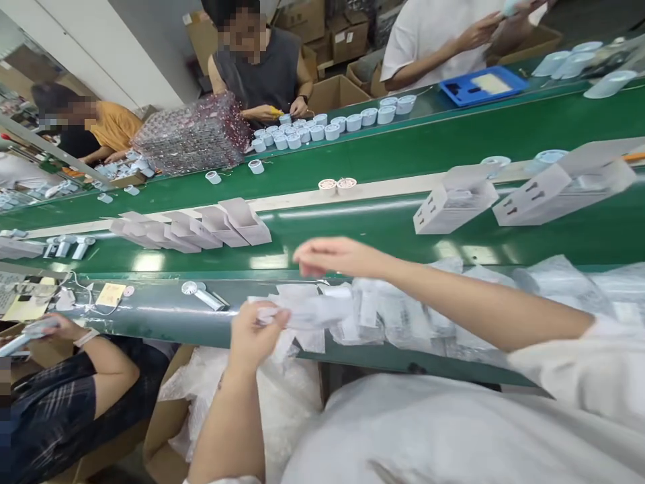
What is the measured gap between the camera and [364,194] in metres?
0.75

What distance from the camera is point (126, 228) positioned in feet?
1.88

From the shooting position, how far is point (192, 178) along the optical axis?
95.5 cm

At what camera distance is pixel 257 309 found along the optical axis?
29.6 cm

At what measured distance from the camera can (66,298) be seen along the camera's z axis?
24.92 inches

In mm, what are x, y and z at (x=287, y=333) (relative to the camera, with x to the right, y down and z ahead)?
(-81, 290, 507)

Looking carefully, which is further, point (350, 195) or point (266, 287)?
point (350, 195)

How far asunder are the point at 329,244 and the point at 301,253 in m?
0.04

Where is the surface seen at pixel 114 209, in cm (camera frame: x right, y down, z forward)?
(-133.5, -29.3, 105.5)

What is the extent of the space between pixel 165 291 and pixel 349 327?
0.64 metres

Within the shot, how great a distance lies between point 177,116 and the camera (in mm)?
785

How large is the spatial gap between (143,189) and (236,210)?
921 mm

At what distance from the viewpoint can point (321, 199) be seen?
752mm

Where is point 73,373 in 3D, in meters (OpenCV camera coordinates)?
(-0.743, 0.544, 0.440)

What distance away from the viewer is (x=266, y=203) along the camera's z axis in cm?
73.6

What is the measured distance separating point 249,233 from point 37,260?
1.41 meters

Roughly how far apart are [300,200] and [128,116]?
130.9 centimetres

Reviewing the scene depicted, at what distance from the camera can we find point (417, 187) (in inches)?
28.59

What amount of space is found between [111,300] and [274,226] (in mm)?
767
